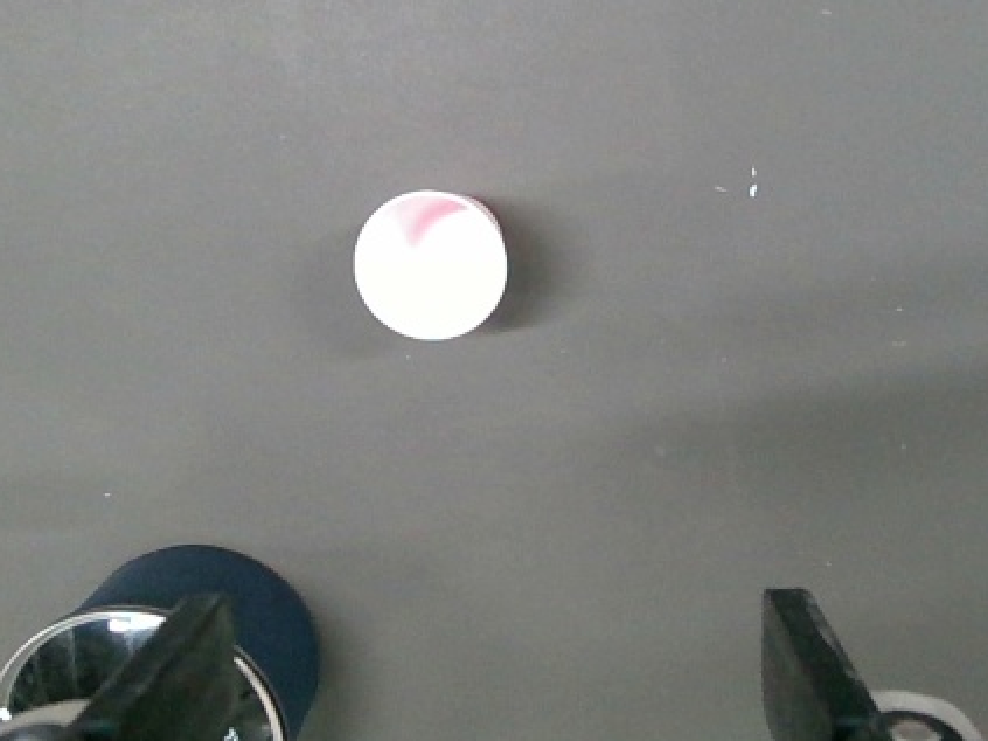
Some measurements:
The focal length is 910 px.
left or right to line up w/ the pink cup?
left
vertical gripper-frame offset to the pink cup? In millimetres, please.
up: 57 millimeters
